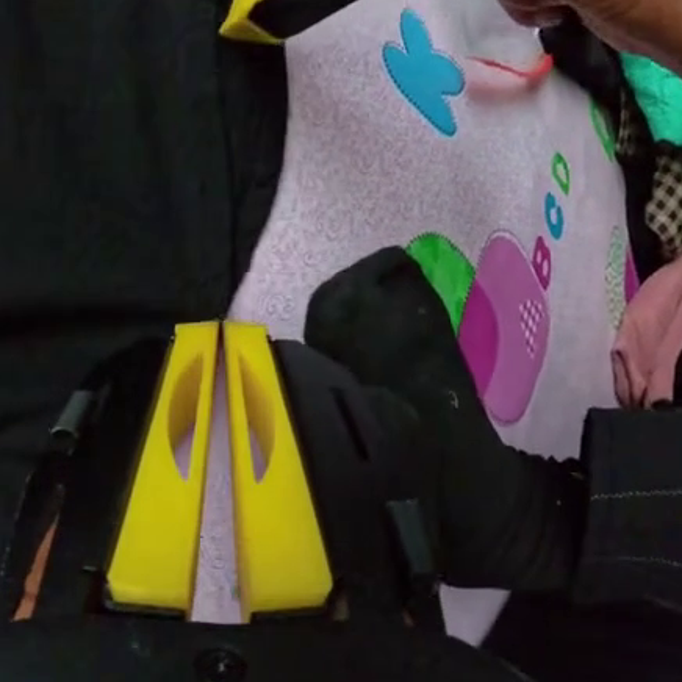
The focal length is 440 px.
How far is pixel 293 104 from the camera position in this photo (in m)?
0.193

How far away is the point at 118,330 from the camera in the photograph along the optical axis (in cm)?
14.4

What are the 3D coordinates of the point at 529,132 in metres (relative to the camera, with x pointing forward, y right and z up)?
(0.348, 0.171, 0.172)

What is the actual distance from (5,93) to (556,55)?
480 mm

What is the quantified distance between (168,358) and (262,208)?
0.330 feet

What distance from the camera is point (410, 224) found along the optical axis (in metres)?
0.241

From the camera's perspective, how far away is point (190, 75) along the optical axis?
0.157 metres

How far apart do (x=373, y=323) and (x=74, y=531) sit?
0.449ft

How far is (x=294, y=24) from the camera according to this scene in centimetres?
14.5

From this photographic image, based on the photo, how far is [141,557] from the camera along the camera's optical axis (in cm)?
6.1

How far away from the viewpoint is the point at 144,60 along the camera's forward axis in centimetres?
14.4

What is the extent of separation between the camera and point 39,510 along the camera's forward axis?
0.061m

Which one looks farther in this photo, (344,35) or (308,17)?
(344,35)

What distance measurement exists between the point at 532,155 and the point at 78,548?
0.404 metres

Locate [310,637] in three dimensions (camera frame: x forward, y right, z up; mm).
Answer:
(52, -2, -40)

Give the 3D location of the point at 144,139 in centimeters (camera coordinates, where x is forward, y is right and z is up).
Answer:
(14.7, -7.2, 7.9)

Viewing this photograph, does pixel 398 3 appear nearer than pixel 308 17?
No

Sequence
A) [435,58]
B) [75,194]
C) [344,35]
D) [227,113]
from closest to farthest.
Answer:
[75,194], [227,113], [344,35], [435,58]

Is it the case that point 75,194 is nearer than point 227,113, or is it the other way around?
point 75,194

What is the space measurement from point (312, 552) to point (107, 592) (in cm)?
3.4

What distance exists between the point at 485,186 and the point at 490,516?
0.209 metres

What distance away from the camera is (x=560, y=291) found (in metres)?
0.374

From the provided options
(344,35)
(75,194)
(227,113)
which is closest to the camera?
(75,194)
